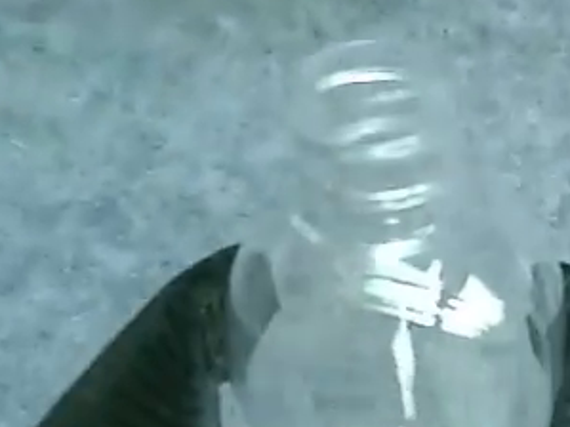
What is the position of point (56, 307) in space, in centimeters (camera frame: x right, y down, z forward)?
(-4.6, 1.9, 19.1)

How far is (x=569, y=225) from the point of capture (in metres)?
0.18

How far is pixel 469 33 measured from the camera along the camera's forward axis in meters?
0.17

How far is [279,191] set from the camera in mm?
181

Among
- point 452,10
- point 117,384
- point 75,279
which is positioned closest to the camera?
point 117,384

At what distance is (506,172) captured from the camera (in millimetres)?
176

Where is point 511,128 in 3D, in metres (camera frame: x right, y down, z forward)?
(0.047, -0.017, 0.173)

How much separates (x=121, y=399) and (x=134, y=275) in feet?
0.30

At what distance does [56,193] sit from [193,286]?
0.07 m

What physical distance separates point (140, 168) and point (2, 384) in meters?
0.06

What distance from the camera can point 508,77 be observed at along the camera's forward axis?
0.17 meters

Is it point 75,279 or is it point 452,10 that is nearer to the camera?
point 452,10

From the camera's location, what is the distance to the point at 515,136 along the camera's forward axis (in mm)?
174

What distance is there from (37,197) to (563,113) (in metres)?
0.11

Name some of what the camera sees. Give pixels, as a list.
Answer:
- held bottle (368, 136)

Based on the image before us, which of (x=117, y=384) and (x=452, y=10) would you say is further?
(x=452, y=10)

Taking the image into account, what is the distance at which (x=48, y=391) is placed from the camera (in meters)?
0.20

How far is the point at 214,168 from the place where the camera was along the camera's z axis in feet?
0.59
